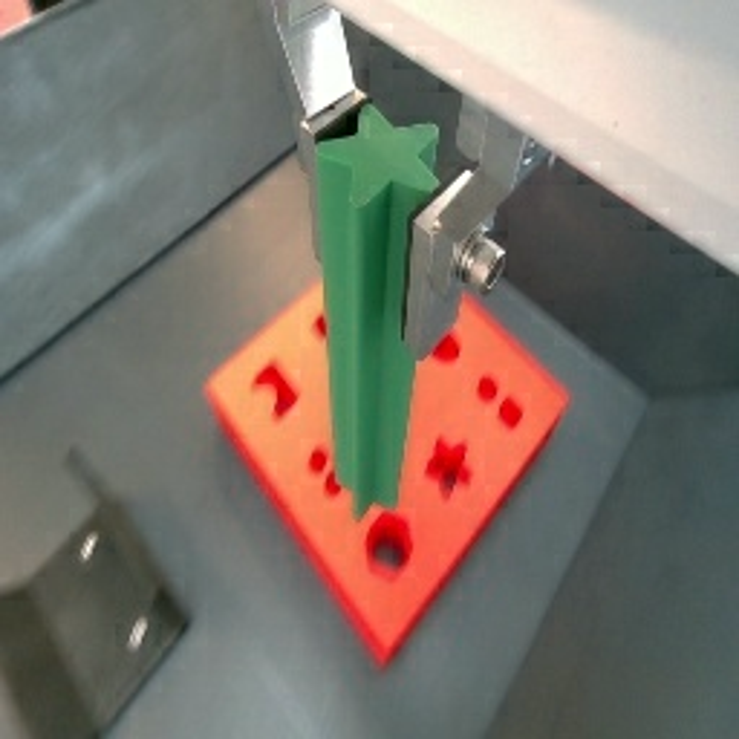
Question: what's the real distance the point at 269,471 to the point at 622,62
(Unit: inches) Answer in JSON.
Answer: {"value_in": 13.3}

Question: closer to camera: the point at 492,596 or the point at 399,229? Answer in JSON.
Answer: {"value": "point at 399,229"}

Question: I need to know which is nearer the camera, the point at 616,373 or the board at 408,495. Answer in JSON.
Answer: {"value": "board at 408,495"}

